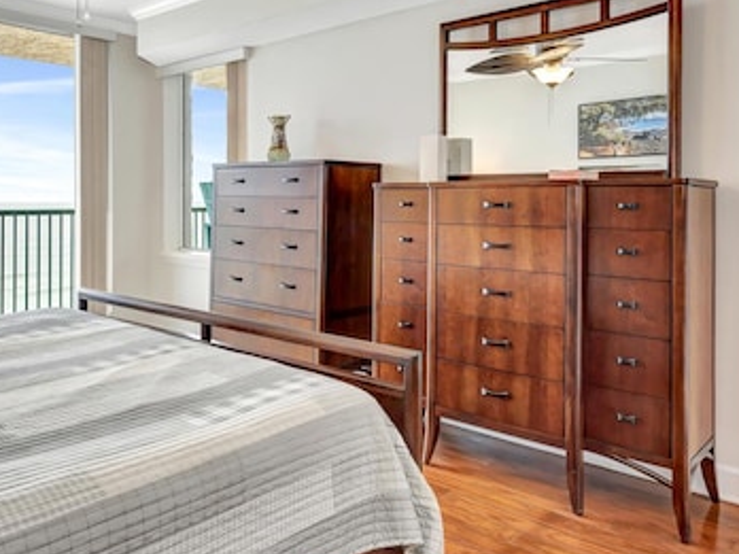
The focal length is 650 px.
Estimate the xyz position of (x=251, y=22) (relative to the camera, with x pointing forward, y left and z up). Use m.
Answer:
(3.85, 0.73, 1.57)

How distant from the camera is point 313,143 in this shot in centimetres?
412

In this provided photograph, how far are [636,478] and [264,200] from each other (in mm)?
2341

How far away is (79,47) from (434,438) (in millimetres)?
3728

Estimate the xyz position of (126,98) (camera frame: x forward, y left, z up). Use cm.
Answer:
(486, 190, 139)

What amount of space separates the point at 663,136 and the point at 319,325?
189 centimetres

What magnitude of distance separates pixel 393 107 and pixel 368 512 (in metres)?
2.52

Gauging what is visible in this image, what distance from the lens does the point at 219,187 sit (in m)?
4.09

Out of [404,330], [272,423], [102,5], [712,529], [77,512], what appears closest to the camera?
[77,512]

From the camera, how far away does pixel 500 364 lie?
110 inches

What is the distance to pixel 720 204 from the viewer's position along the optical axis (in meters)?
2.69

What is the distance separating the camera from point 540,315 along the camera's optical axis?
8.71 feet

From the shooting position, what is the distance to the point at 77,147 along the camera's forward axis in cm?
464

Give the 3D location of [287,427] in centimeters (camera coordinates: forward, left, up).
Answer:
(157, 20, -35)

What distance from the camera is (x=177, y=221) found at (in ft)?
16.9

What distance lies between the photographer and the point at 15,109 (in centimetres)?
438

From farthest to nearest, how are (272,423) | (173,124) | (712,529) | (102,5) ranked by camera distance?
(173,124)
(102,5)
(712,529)
(272,423)

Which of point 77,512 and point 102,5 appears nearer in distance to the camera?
point 77,512

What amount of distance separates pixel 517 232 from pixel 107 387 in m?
1.67

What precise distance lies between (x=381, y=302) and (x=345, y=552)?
1.72 meters

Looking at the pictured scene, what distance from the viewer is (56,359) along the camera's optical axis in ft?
6.74

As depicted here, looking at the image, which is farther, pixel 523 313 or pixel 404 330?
pixel 404 330

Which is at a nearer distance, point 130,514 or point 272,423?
point 130,514
